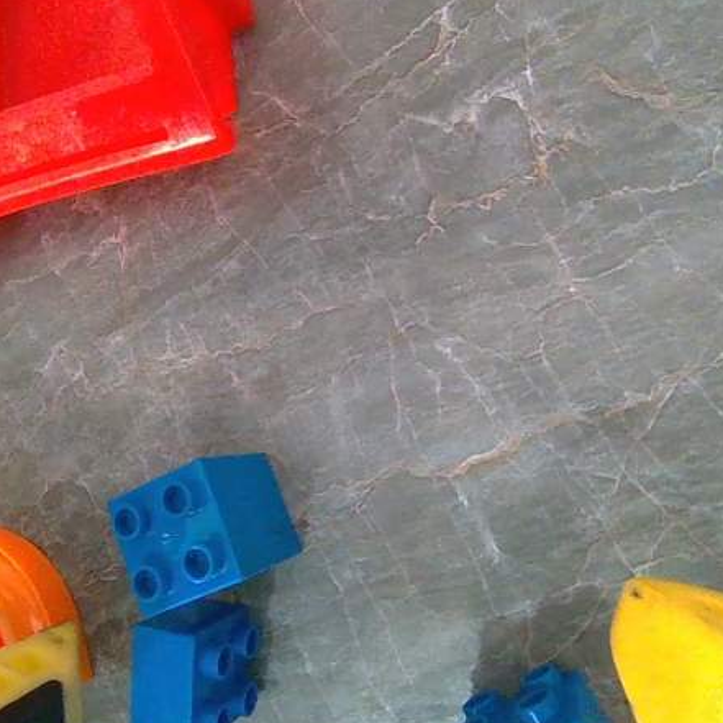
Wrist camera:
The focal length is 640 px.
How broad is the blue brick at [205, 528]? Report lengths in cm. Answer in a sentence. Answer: The blue brick at [205, 528] is approximately 3.1 cm in width.
